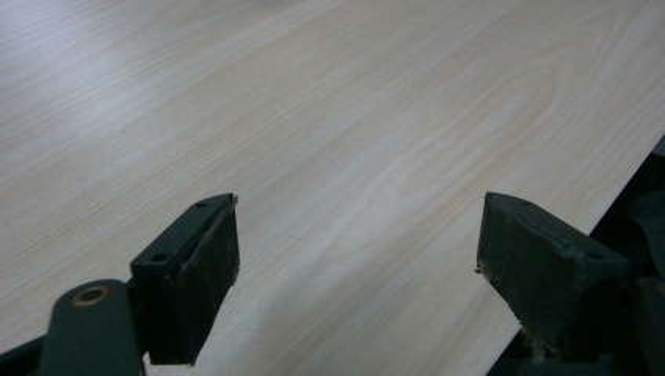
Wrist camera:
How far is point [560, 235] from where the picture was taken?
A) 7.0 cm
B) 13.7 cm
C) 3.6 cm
A) 7.0 cm
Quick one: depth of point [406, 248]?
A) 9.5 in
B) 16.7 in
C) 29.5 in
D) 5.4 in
D) 5.4 in
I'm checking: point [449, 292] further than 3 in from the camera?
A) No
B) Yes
B) Yes
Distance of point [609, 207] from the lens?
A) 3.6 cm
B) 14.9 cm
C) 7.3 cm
B) 14.9 cm
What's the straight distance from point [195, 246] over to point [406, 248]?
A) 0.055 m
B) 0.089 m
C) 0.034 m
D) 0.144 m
B) 0.089 m
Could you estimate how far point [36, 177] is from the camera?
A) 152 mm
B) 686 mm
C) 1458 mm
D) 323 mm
A) 152 mm
